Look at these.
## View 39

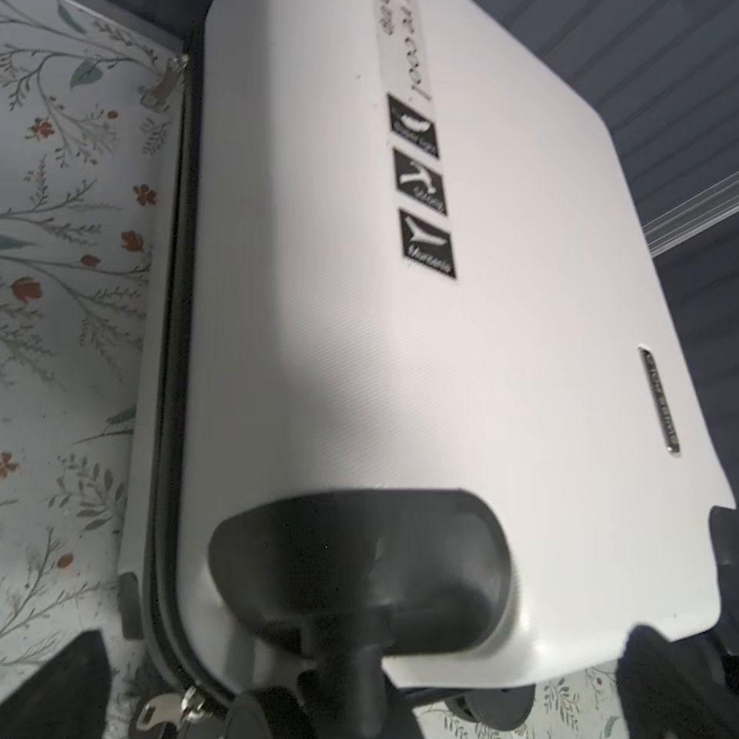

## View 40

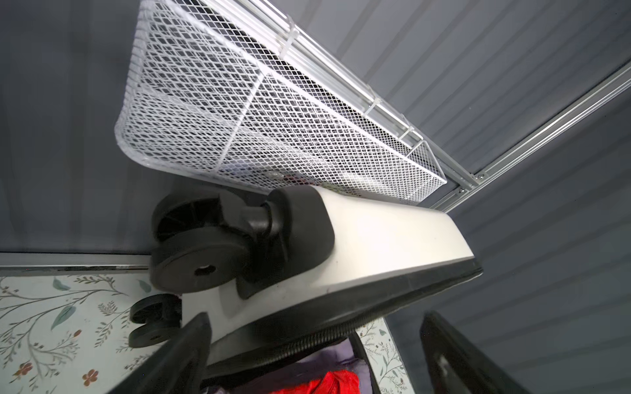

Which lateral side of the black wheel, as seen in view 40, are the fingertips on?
right
